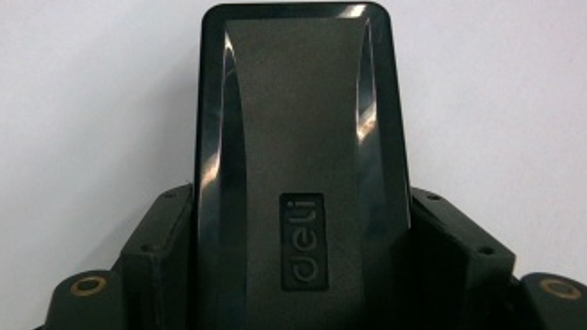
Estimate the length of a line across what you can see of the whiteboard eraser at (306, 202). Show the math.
Physical span ≈ 4.5 cm
Opposite edges: (195, 204), (407, 202)
Span in the image = √((407 − 195)² + (204 − 202)²) = 212 px
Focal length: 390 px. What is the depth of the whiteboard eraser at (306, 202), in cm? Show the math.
Distance from the camera = focal length × physical span / span in the image = 390 × 4.5 / 212 = 8.3 cm
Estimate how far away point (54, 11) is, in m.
0.15
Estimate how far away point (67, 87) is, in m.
0.14
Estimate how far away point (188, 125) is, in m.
0.13
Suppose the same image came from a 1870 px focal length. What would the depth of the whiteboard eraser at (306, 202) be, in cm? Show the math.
Distance from the camera = focal length × physical span / span in the image = 1870 × 4.5 / 212 = 39.7 cm
